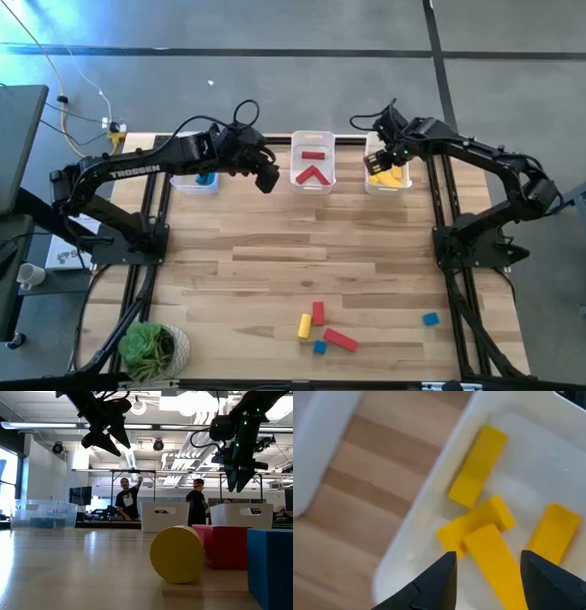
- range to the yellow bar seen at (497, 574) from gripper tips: 0.109 m.
